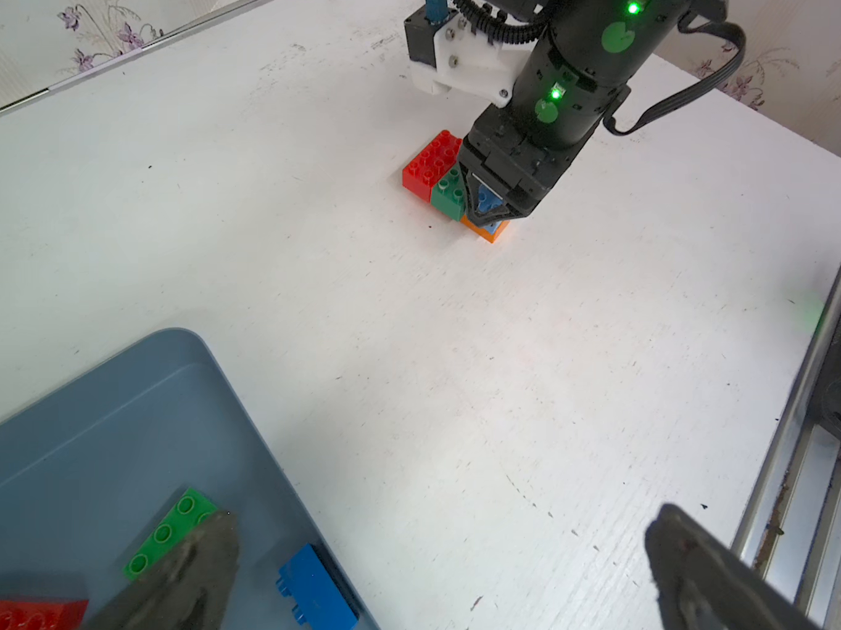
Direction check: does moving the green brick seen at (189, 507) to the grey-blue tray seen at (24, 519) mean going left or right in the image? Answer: left
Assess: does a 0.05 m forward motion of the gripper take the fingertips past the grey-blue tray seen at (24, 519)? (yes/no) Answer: no
